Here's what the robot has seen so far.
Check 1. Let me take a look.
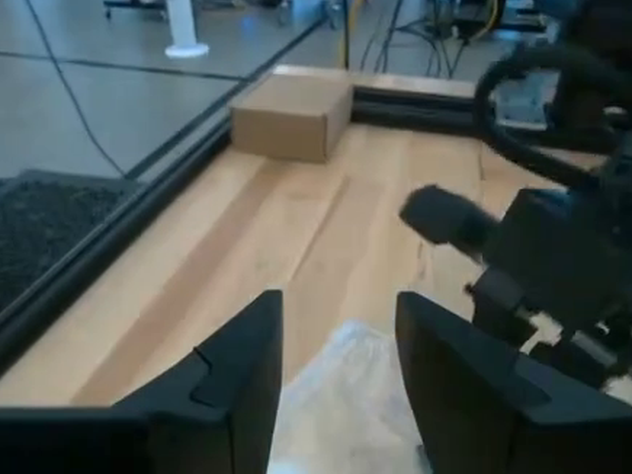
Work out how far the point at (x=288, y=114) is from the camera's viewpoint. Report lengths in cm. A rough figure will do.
47
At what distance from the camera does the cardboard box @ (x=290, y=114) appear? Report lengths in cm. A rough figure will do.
47
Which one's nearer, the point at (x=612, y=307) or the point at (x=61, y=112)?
point at (x=612, y=307)
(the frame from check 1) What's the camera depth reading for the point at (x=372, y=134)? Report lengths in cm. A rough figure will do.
54
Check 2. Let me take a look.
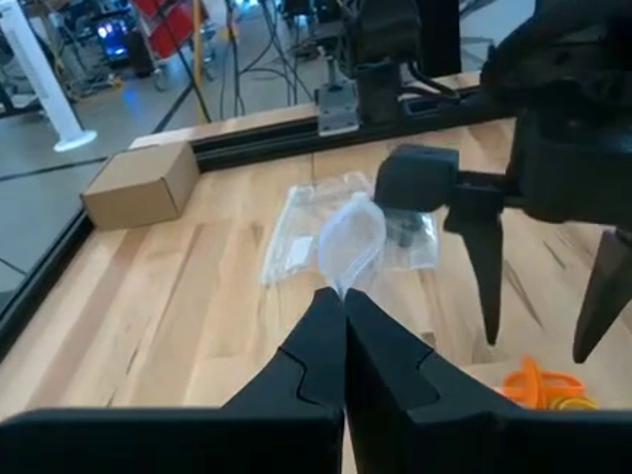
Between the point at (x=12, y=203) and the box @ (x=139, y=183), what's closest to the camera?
box @ (x=139, y=183)
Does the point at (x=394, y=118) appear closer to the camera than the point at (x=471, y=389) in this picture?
No.
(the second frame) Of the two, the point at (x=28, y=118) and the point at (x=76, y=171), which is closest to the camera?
point at (x=76, y=171)
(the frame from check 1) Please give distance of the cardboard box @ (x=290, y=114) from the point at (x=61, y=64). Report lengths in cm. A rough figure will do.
317
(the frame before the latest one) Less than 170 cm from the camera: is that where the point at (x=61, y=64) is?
No.
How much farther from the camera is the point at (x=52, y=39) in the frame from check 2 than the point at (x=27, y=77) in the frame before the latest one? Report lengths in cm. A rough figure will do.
65
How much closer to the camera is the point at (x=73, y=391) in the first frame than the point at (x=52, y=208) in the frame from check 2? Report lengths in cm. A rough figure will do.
211
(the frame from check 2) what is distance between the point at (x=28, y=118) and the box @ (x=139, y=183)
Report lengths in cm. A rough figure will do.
419
